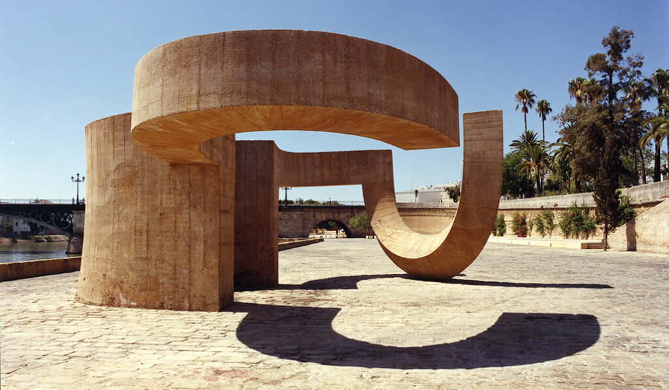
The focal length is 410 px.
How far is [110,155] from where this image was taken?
8312mm

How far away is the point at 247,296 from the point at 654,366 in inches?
288

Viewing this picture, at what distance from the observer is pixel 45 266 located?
13641 millimetres

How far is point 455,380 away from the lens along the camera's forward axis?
428cm

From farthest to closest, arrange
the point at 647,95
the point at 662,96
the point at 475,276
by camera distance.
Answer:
the point at 647,95 → the point at 662,96 → the point at 475,276

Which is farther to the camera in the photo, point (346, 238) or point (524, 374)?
point (346, 238)

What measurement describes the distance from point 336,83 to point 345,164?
8.81 m

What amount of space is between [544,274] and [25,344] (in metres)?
13.2

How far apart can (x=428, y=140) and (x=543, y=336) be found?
3363 millimetres

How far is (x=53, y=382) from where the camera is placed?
4184 mm

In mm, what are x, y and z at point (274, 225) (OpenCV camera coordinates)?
(-1631, 820, 11070)

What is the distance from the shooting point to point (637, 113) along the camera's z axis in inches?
1300

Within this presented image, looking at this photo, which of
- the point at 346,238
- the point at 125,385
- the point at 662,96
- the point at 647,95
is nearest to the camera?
the point at 125,385

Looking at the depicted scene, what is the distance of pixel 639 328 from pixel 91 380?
757 cm

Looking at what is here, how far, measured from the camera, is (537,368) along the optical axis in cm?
464

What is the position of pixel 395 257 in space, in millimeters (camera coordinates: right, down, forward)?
(1800, 1849, 11961)

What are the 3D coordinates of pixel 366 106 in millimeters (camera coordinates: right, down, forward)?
(353, -990, 4523)

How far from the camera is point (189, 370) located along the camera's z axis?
4.56 meters

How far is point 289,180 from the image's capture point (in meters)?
12.9

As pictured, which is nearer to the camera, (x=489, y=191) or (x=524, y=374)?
(x=524, y=374)

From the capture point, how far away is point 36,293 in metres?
9.63

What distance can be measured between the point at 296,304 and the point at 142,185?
12.7ft

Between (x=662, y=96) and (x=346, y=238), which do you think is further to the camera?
(x=346, y=238)
